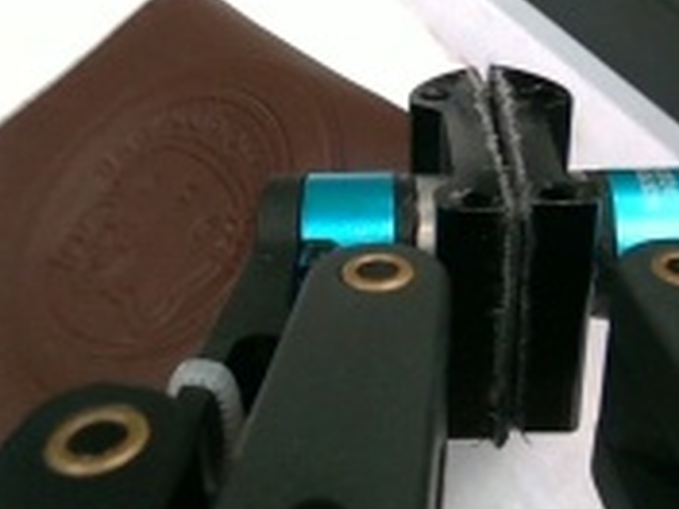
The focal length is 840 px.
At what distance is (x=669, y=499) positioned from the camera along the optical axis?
72 mm

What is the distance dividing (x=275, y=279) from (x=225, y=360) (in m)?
0.01

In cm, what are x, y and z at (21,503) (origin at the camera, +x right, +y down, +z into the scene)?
(-2.0, 1.6, 5.6)

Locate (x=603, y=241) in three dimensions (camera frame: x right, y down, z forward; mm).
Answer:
(28, -1, 88)

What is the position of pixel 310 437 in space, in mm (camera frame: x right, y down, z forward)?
(-2, 12, 58)

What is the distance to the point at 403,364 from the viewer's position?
0.06 meters

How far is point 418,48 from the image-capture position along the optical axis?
0.19 metres

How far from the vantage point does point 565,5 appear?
0.18 meters

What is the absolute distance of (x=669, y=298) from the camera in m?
0.07

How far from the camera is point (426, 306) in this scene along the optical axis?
7.1cm

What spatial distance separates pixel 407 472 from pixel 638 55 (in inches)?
5.31

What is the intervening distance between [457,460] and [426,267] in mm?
75

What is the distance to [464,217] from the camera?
8.5 cm

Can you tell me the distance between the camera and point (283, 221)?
9.1 cm

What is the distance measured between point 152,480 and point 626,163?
0.13 m

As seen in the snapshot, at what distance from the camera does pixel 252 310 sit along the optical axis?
0.08 metres

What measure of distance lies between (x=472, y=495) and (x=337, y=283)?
7.7 cm
